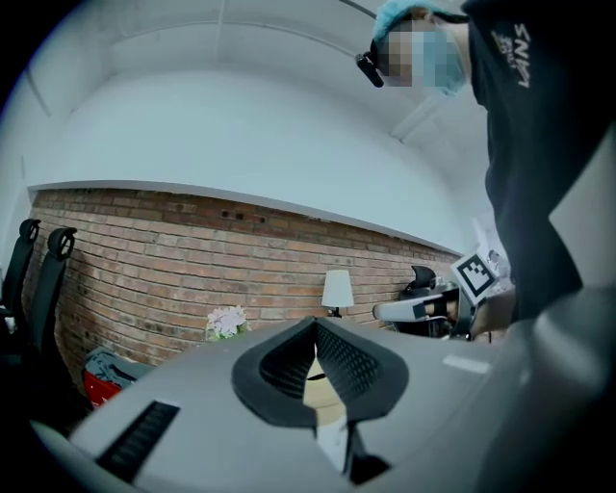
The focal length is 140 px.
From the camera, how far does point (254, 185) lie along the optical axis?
2.033 feet

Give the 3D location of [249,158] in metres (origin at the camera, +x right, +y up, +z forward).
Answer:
(-0.305, 0.444, 0.642)

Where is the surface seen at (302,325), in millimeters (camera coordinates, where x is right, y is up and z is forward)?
(-5, -58, 96)

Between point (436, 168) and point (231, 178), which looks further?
point (436, 168)

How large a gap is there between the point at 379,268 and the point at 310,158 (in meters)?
0.86

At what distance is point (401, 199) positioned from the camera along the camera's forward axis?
105.4 cm

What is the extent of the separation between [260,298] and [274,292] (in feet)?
0.24

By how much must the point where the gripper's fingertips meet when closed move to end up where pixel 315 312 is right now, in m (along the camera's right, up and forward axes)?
(0.021, -0.302, 0.621)

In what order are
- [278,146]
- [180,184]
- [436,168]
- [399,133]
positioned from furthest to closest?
[436,168], [399,133], [278,146], [180,184]

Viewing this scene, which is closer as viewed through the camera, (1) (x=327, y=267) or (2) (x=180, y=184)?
(2) (x=180, y=184)

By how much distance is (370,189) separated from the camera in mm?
920

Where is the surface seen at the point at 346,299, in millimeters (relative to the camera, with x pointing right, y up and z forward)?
(171, -257, 652)

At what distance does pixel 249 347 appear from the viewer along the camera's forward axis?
6.1 centimetres

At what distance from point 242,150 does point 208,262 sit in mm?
586

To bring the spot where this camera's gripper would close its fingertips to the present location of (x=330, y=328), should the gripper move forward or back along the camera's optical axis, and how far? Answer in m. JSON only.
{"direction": "back", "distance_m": 0.018}

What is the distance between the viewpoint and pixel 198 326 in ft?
1.66

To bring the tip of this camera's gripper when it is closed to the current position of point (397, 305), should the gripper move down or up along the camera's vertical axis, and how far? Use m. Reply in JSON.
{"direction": "down", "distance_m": 0.031}

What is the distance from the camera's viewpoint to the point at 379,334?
68 millimetres

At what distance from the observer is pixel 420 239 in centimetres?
106.3

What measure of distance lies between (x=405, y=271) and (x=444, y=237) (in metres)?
0.77

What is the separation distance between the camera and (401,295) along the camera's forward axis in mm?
872

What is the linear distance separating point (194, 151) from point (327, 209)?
75.2cm

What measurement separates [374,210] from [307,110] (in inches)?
38.16

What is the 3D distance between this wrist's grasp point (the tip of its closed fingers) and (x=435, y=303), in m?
0.17

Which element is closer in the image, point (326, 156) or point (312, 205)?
point (312, 205)

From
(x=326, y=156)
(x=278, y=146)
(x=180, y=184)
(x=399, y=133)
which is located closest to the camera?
(x=180, y=184)

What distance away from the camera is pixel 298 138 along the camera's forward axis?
79.9 cm
